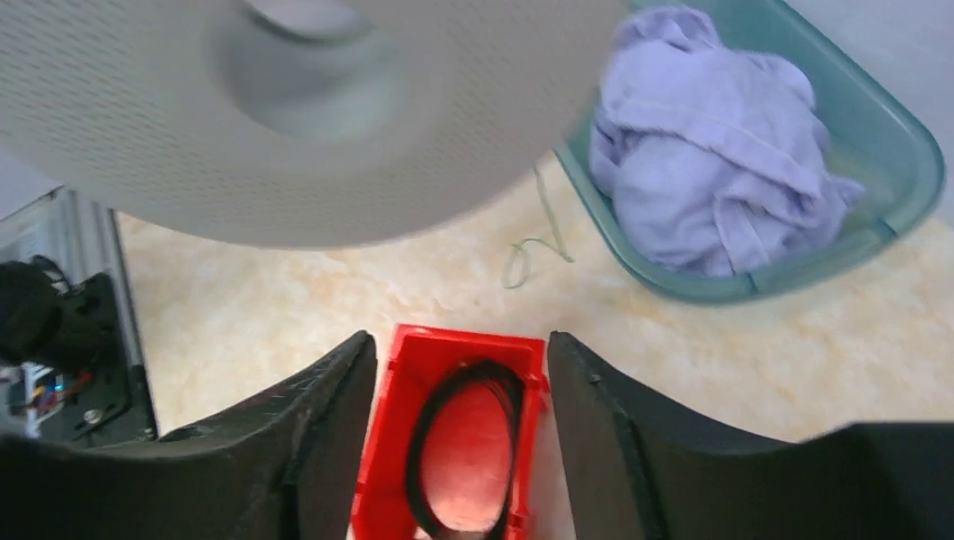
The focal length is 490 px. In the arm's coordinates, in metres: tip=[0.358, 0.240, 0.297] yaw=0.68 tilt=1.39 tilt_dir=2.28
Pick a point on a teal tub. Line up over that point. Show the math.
Teal tub: pixel (885, 152)
Going straight down, the gripper lands at: (529, 454)
Error right in the picture ≈ 0.296 m
Error up in the picture ≈ 0.216 m
Picture right, in the arm's axes = (cos(yaw), sin(yaw)) = (cos(0.68), sin(0.68)) = (0.778, 0.629)
Picture up, in the arm's axes = (-sin(yaw), cos(yaw)) = (-0.629, 0.778)
Move = error right * picture right + error up * picture up = 0.296 * (0.778, 0.629) + 0.216 * (-0.629, 0.778) = (0.094, 0.354) m
Goal = tip + move = (0.358, 0.240) + (0.094, 0.354) = (0.452, 0.594) m
Distance to move = sqrt(0.094^2 + 0.354^2) = 0.366 m
Lined up already (within 0.02 m)? 0.366 >= 0.02, so no
